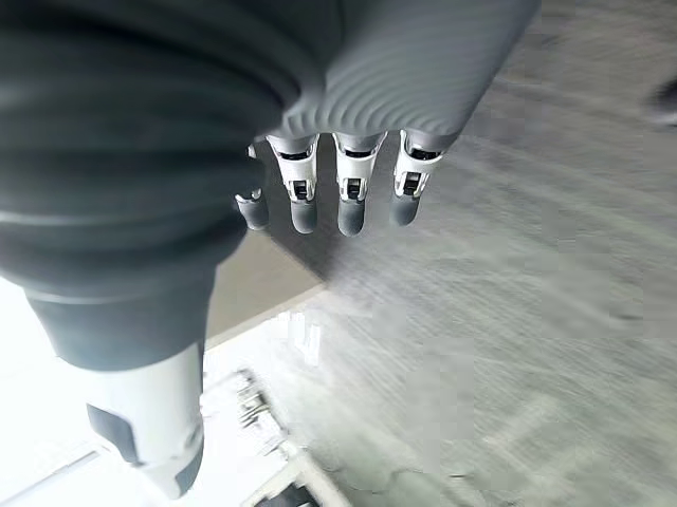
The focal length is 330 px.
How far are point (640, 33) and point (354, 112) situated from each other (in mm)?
666

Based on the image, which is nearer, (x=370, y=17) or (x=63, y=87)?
(x=63, y=87)

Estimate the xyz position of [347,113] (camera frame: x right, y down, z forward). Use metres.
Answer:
(0.006, -0.041, 0.086)

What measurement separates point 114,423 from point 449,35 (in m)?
0.101

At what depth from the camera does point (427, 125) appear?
95mm

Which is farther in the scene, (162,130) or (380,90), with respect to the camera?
(380,90)

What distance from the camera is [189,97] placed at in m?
0.050

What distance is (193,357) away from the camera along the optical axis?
0.232 ft

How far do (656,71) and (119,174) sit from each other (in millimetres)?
721

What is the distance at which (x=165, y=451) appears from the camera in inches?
2.84

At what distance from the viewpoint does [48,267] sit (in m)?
0.047

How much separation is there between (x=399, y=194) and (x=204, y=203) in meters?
0.139

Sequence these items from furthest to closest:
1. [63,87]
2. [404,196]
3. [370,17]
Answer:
1. [404,196]
2. [370,17]
3. [63,87]

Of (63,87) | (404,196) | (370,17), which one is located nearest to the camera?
(63,87)

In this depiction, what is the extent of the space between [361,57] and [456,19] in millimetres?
19

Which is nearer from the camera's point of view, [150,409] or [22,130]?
[22,130]

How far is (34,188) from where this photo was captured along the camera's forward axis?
42mm

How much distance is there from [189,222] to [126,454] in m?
0.050

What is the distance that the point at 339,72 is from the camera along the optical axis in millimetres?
71

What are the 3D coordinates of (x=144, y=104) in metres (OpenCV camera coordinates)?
(-0.024, -0.023, 0.046)

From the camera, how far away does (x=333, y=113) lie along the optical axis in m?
0.086

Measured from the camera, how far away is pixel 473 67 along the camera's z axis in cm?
7.7

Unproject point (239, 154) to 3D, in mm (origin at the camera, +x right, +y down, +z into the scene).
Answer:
(-16, -22, 63)
